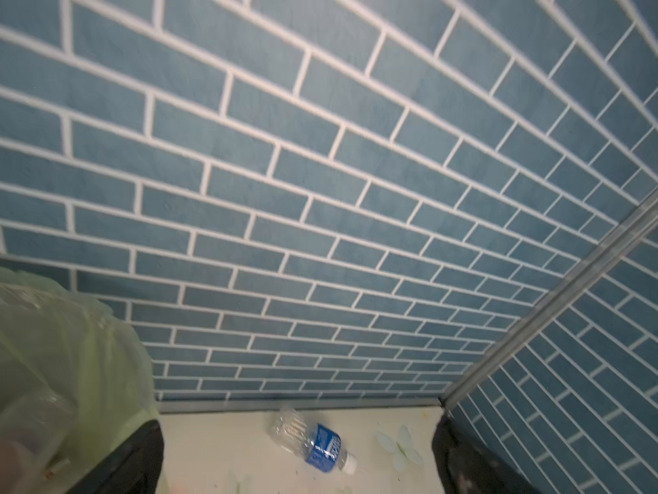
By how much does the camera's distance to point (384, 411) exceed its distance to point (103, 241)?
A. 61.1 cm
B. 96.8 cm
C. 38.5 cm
C.
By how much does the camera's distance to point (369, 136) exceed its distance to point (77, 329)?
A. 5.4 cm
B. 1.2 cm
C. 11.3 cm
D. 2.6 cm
C.
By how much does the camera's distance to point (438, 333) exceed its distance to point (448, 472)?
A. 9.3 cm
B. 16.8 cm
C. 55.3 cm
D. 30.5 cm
C.
